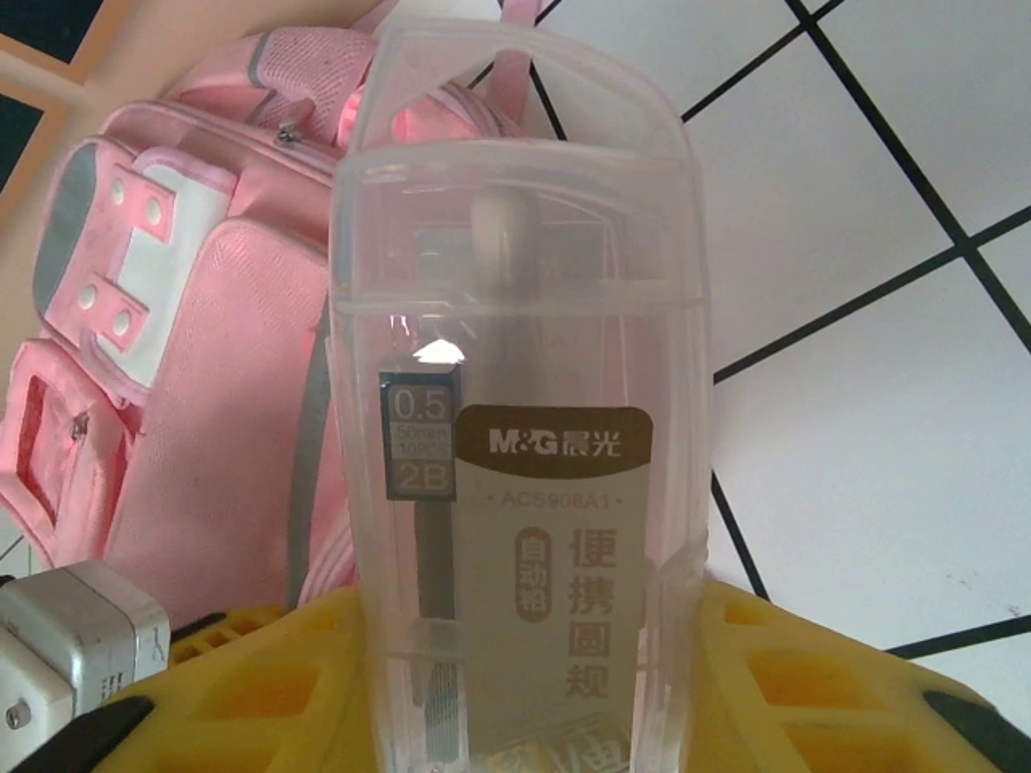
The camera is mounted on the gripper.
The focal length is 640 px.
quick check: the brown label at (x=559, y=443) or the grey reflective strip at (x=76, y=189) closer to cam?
The brown label
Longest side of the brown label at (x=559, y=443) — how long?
About 2.2 centimeters
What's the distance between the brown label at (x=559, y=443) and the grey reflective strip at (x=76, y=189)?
About 38.6 centimeters
